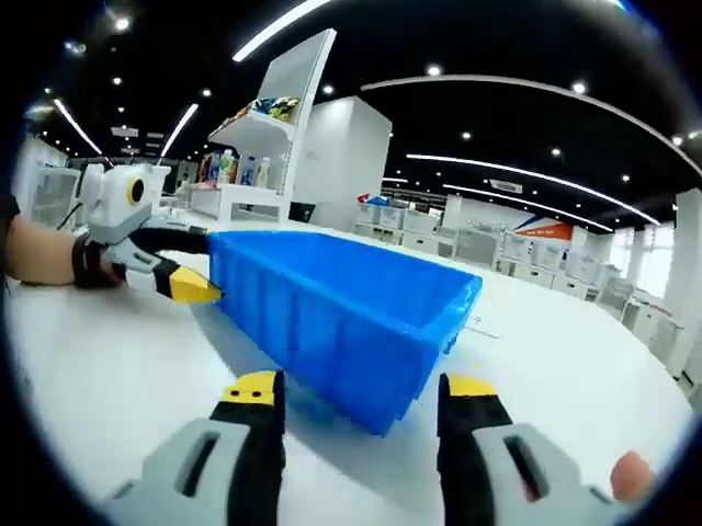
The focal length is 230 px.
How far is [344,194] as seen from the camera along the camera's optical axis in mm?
3003

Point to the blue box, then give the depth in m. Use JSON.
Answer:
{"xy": [339, 318], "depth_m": 0.103}

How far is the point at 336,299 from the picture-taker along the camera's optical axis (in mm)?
103

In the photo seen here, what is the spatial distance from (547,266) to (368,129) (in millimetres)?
2937

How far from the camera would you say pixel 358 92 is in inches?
108.06

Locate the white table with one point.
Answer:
[100, 362]

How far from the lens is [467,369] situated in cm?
17.3

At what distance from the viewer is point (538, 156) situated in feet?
10.124

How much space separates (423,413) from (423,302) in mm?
128

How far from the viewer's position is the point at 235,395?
0.231ft

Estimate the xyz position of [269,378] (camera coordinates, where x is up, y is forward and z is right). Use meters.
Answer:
(-0.051, 0.089, -0.042)

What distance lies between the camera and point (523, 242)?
175.0cm

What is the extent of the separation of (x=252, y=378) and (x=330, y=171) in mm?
3058

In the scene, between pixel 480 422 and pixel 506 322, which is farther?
pixel 506 322

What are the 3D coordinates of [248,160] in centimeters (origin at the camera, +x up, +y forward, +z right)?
(64.0, 120.3, -70.8)

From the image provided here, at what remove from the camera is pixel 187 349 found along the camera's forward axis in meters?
0.126

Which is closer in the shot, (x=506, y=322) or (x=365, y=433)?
(x=365, y=433)

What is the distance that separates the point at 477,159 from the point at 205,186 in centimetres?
508.4

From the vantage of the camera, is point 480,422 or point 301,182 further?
point 301,182
